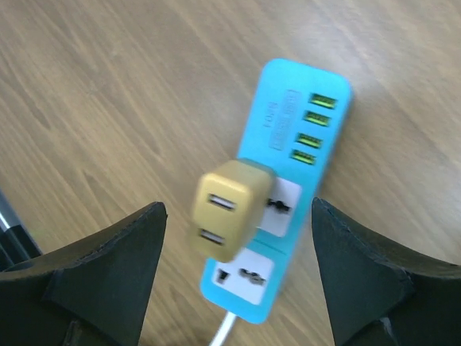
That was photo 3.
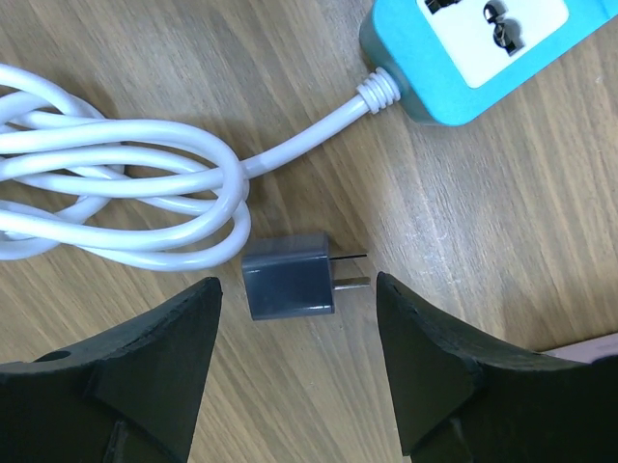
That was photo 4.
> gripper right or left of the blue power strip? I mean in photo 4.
Left.
